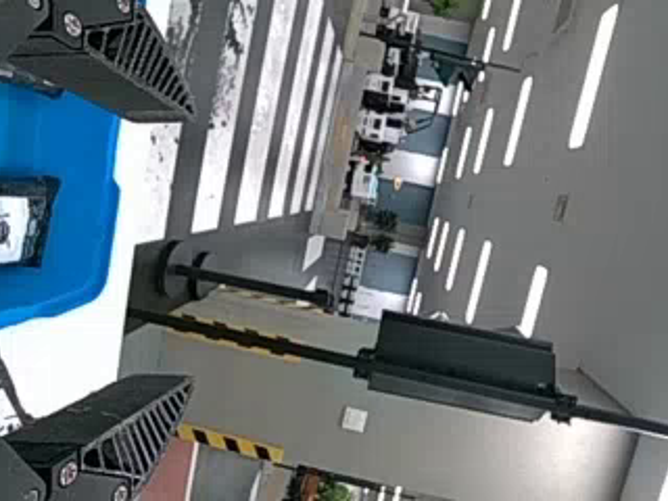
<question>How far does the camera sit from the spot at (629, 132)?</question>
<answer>327.7 centimetres</answer>
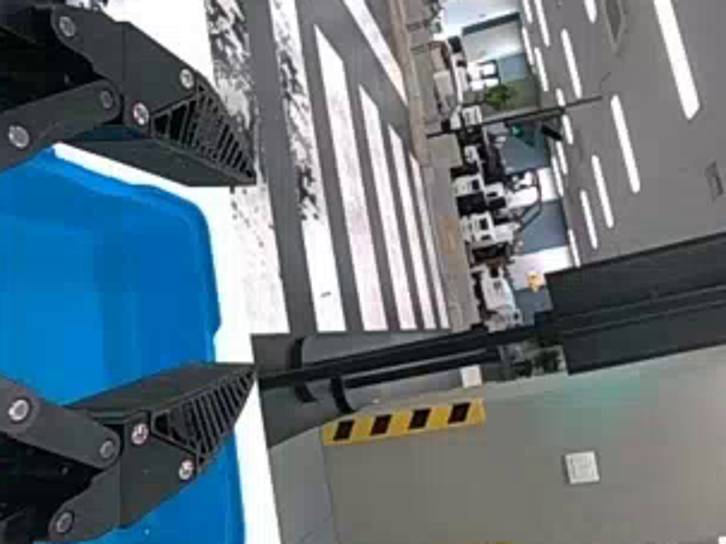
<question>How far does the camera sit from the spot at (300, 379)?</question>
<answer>181.2 centimetres</answer>
